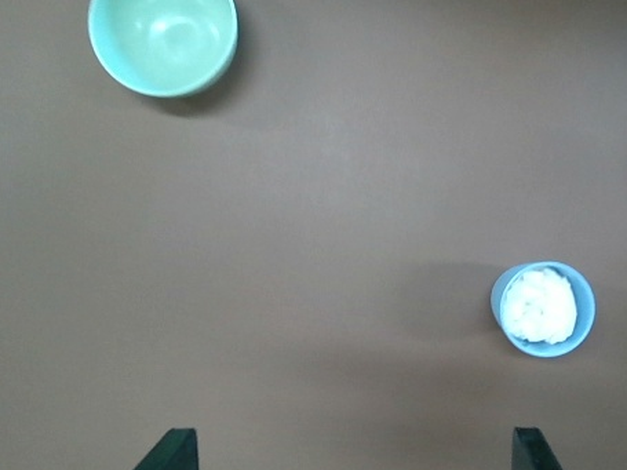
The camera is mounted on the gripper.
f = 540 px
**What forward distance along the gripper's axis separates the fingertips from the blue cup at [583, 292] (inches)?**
about 13.0 inches

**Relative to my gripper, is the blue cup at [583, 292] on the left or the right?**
right

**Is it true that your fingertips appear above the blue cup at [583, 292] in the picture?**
no

